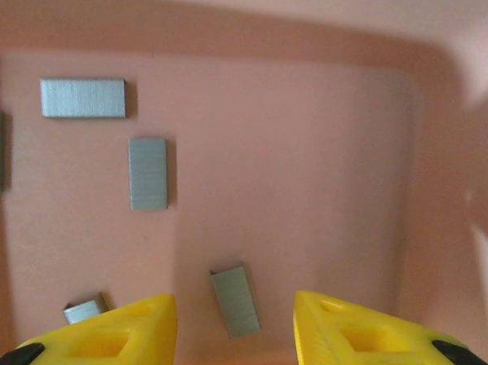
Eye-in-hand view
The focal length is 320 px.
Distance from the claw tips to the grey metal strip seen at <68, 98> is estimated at 8.3 cm.
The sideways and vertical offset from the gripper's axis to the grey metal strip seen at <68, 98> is 5.3 cm left and 5.3 cm up.
